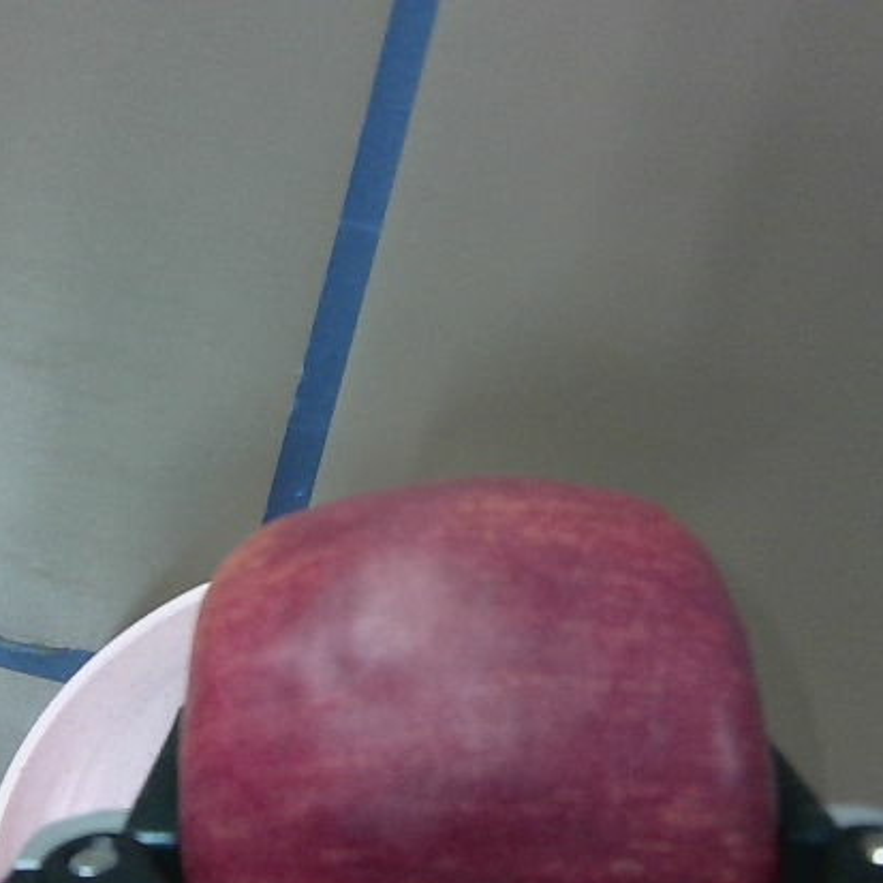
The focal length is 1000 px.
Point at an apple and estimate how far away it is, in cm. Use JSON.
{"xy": [477, 764], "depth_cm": 10.6}
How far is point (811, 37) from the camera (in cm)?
22.3
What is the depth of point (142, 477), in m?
0.24
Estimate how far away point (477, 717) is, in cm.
10.7
